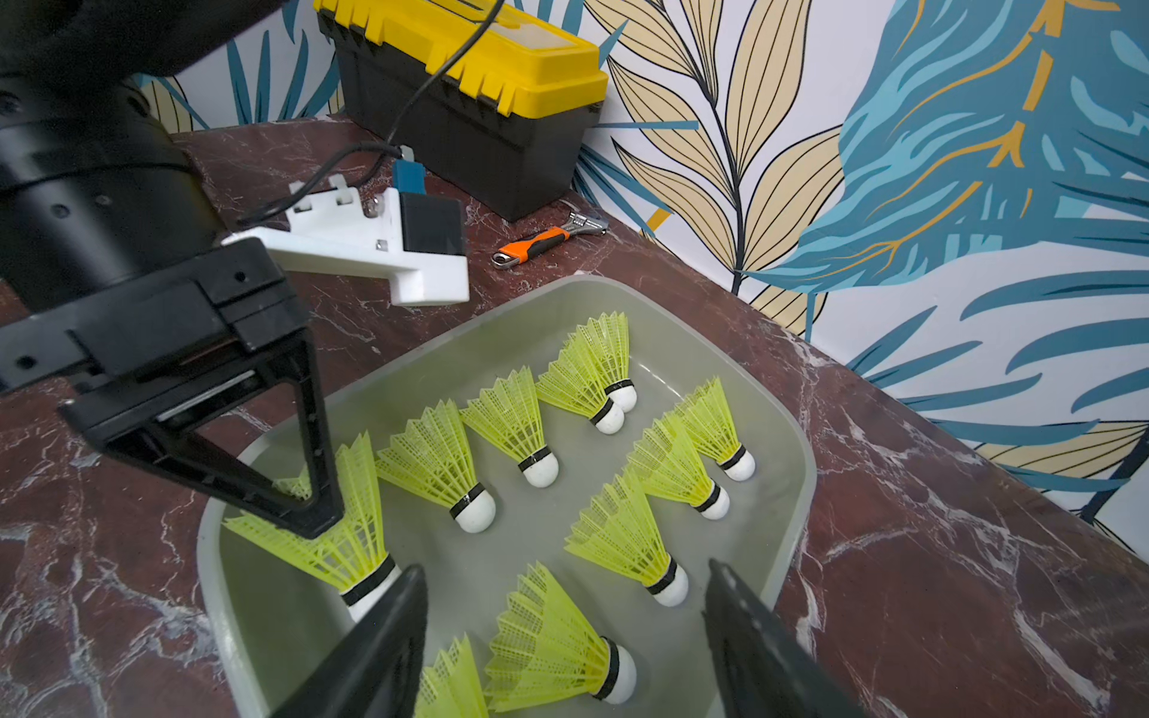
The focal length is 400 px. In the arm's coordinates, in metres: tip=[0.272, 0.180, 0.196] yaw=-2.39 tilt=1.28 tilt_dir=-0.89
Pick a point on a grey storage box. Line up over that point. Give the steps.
Grey storage box: pixel (806, 478)
Spot straight below the gripper: (487, 701)
Gap right in the picture: about 0.207 m
Gap up in the picture: about 0.120 m
Picture right, in the arm's axes = (cos(yaw), sin(yaw)) = (cos(-2.39), sin(-2.39)) = (-0.731, -0.683)
Picture up, in the arm's axes = (-sin(yaw), cos(yaw)) = (0.683, -0.731)
Move = gap right * picture right + gap up * picture up = 0.207 * (-0.731, -0.683) + 0.120 * (0.683, -0.731) = (-0.069, -0.229) m
New position = tip + move = (0.272, 0.180) + (-0.069, -0.229) = (0.203, -0.049) m
Distance to move = sqrt((-0.069)^2 + (-0.229)^2) = 0.239 m
Already lined up (within 0.02 m)? 0.239 >= 0.02, so no
